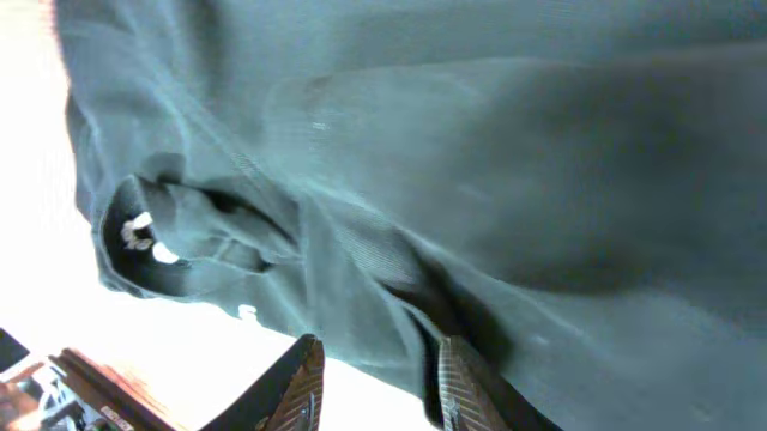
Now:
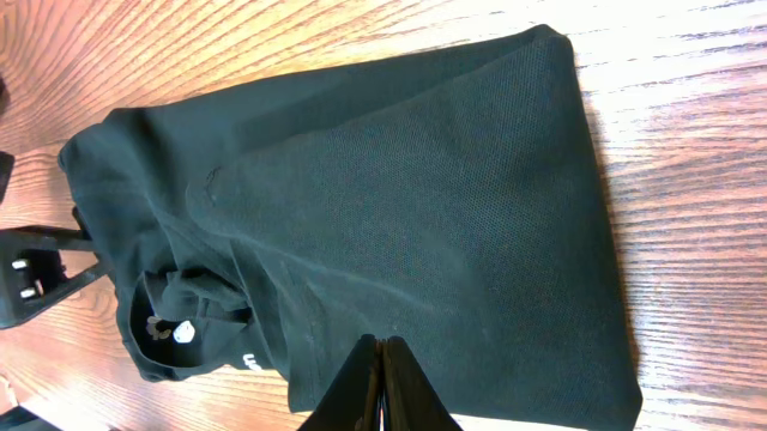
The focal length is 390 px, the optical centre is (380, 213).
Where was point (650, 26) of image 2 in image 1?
out of view
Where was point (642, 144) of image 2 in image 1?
out of view
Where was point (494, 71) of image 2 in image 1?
out of view
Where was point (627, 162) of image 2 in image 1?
out of view
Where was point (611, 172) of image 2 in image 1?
out of view
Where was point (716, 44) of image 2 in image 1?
out of view
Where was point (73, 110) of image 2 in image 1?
out of view
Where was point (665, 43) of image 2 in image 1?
out of view
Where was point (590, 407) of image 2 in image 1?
out of view
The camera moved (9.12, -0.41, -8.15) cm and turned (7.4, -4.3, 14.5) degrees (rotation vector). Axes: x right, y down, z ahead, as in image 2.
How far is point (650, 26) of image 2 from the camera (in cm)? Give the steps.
Same point in image 1: out of view, so can't triangulate
Depth ≈ 13.3 cm
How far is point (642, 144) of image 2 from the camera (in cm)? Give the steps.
Same point in image 1: out of view, so can't triangulate
Depth ≈ 14.2 cm
